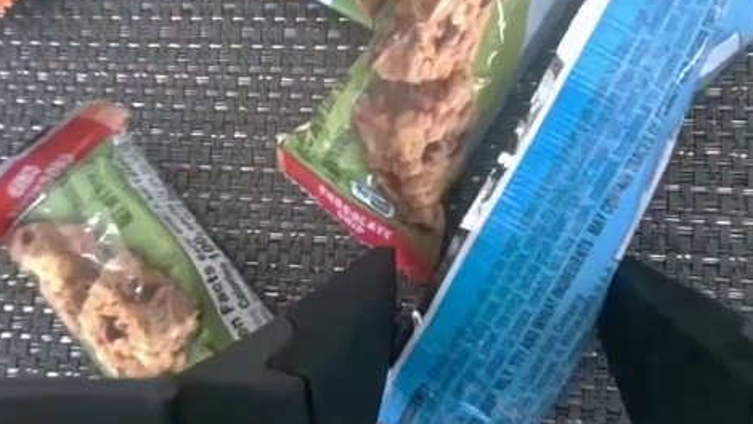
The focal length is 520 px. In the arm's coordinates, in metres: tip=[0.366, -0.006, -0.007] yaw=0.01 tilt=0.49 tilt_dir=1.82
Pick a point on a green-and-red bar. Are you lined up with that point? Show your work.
Green-and-red bar: at (419, 143)
Where the gripper would land: (502, 278)
Error right in the image ≈ -0.013 m
Error up in the image ≈ 0.024 m
Image right, in the arm's axes = (cos(yaw), sin(yaw)) = (cos(0.01), sin(0.01)) = (1.000, 0.010)
Image up, in the arm's axes = (-sin(yaw), cos(yaw)) = (-0.010, 1.000)
Move = error right × image right + error up × image up = -0.013 × (1.000, 0.010) + 0.024 × (-0.010, 1.000) = (-0.013, 0.024) m
Target = tip + move = (0.366, -0.006) + (-0.013, 0.024) = (0.353, 0.018) m
Distance to move = √((-0.013)² + 0.024²) = 0.027 m
Lined up (within 0.02 m)? 0.027 ≥ 0.02, so no
